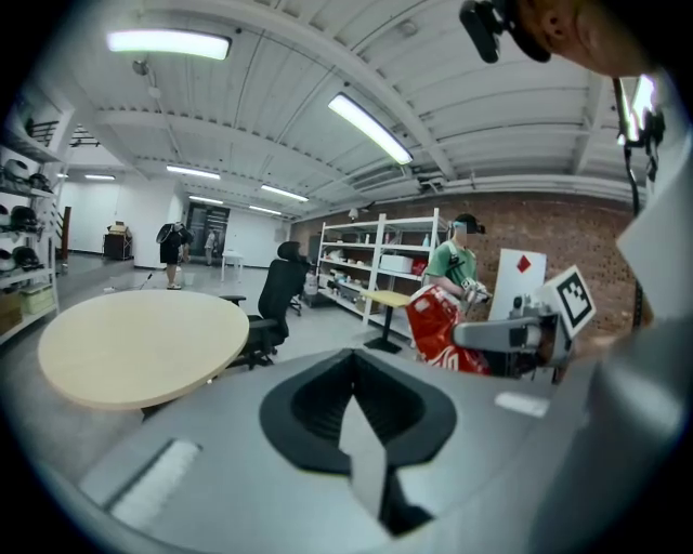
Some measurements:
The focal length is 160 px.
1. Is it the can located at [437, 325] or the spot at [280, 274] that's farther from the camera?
The spot at [280, 274].
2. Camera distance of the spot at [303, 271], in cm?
120.6 centimetres.
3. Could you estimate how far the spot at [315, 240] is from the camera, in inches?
183.4 inches.
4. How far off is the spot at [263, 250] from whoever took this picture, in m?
5.770 metres.
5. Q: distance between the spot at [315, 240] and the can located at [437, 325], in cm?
467.8 centimetres.
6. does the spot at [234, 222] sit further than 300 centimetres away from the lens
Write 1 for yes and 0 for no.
1
